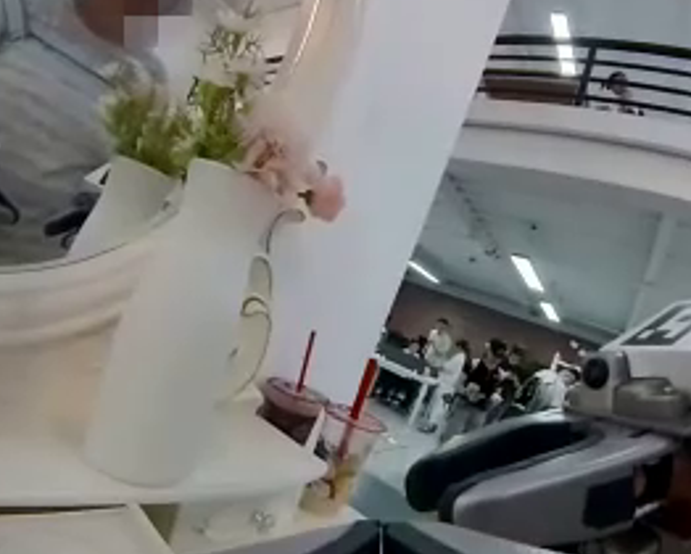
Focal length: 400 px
Input: please estimate depth for the surface at (x=607, y=125)
[A] 1122 millimetres
[B] 2212 millimetres
Output: [B] 2212 millimetres
Input: please estimate depth for the surface at (x=98, y=373)
[A] 475 millimetres
[B] 207 millimetres
[C] 313 millimetres
[D] 719 millimetres
Output: [C] 313 millimetres
Input: please estimate depth for the surface at (x=328, y=143)
[A] 1052 millimetres
[B] 500 millimetres
Output: [B] 500 millimetres
Input: please estimate depth for the surface at (x=236, y=418)
[A] 460 millimetres
[B] 293 millimetres
Output: [A] 460 millimetres
Input: please estimate depth for the surface at (x=671, y=43)
[A] 2295 millimetres
[B] 4567 millimetres
[C] 9087 millimetres
[D] 18079 millimetres
Output: [A] 2295 millimetres
Input: please estimate depth for the surface at (x=141, y=127)
[A] 225 millimetres
[B] 390 millimetres
Output: [B] 390 millimetres
